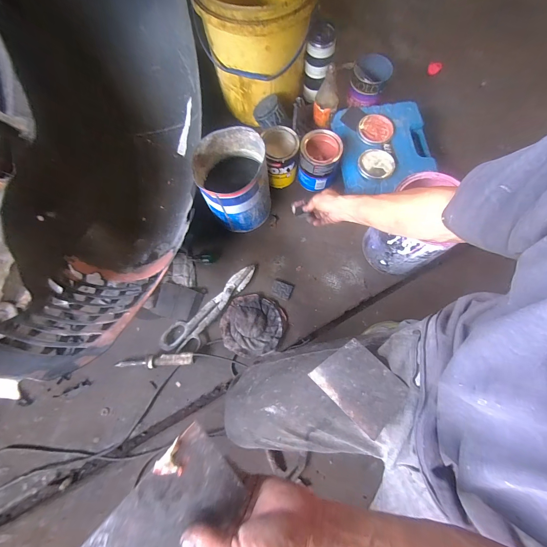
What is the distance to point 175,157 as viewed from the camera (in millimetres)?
769

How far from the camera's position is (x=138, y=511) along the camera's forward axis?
231 millimetres

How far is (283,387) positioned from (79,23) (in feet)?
2.958

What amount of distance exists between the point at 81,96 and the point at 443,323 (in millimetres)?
1007

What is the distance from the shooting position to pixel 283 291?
0.674 meters

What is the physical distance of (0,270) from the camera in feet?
2.194

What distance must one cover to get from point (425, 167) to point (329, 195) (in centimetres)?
29.2

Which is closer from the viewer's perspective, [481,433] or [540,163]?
[540,163]

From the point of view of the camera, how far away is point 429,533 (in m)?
0.244

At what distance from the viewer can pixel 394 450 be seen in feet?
1.285

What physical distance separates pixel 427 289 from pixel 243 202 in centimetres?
50.5

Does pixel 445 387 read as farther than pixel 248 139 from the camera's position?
No

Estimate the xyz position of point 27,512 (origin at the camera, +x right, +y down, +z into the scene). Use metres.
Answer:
(-0.522, 0.508, 0.572)

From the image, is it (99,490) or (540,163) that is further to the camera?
(99,490)

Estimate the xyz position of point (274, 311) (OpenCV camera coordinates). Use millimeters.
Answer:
(1, 94, 660)

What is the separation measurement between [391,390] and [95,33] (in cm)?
97.8

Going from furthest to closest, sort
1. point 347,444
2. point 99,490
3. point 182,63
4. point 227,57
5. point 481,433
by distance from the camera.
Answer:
point 182,63 → point 227,57 → point 99,490 → point 347,444 → point 481,433

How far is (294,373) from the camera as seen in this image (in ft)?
1.401

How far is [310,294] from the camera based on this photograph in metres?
0.680

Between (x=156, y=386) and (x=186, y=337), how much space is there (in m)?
0.126

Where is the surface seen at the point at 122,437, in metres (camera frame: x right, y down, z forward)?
(-0.331, 0.359, 0.588)

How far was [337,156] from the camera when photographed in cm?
66.8

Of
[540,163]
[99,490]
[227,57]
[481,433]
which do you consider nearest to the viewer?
[540,163]
